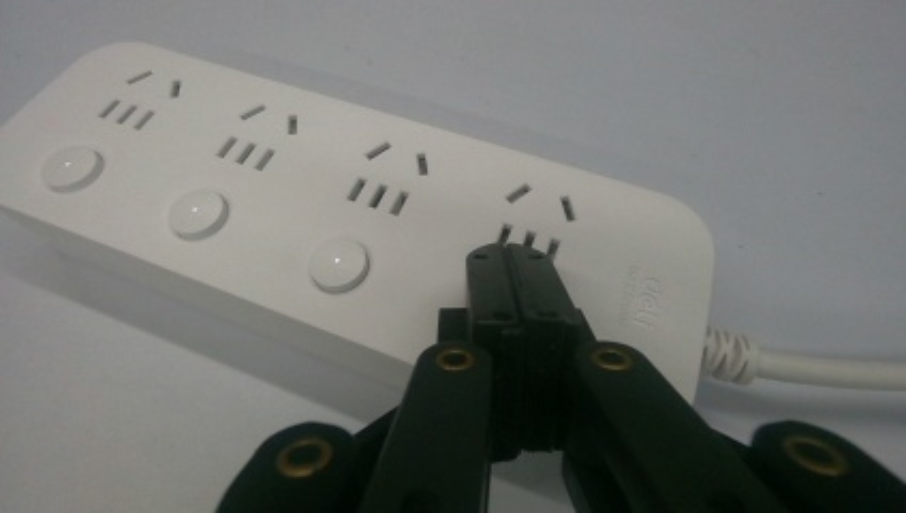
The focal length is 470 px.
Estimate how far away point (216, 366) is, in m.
0.137
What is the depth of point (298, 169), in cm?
13.4
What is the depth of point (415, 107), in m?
0.187
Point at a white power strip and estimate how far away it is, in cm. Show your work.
Location: (285, 204)
Edge pixels: (320, 355), (390, 115)
Span in pixels = √((390 − 320)² + (355 − 115)²) = 250 px
Actual span ≈ 7.4 cm
Distance = focal length × actual span / span in pixels = 470 × 7.4 / 250 = 13.9 cm
